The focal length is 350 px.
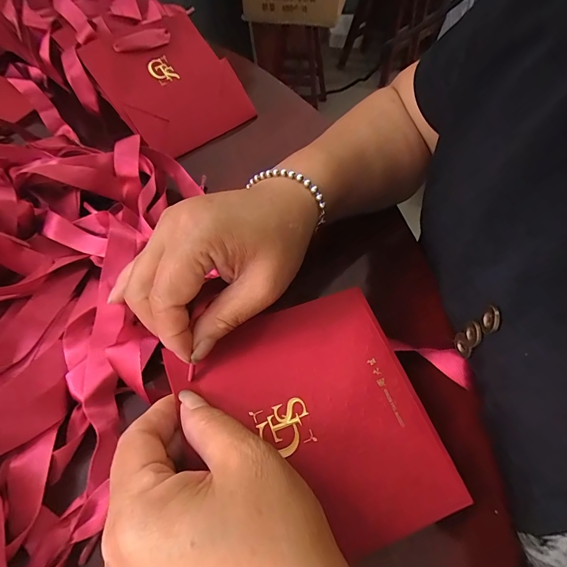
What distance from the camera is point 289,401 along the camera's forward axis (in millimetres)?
200

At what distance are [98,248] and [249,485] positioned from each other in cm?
21.5

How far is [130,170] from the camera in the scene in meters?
0.303

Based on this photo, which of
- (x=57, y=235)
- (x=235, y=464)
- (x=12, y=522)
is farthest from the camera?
(x=57, y=235)

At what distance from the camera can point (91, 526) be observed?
0.191m

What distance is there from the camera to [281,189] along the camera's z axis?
0.680ft

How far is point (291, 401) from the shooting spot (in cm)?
20.1

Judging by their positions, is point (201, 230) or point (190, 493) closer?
point (190, 493)

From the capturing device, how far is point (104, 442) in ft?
0.680

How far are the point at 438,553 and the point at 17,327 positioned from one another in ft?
0.974

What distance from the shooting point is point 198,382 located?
20.3 cm

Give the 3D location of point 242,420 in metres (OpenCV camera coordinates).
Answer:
(-0.022, 0.072, 0.189)

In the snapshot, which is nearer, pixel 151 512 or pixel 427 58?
pixel 151 512

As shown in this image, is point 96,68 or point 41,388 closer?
point 41,388

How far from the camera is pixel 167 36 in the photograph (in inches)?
15.24

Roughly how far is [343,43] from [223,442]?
2.783 m

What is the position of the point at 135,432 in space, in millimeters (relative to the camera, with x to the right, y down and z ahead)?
(-66, 66, 158)

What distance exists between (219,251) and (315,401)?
3.93 inches

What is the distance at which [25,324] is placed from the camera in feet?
0.777

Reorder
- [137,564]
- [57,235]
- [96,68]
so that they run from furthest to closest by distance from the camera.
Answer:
1. [96,68]
2. [57,235]
3. [137,564]

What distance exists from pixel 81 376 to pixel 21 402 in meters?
0.033

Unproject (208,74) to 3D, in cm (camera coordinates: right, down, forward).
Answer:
(-8.6, -24.0, 40.0)

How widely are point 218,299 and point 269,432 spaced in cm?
7.6
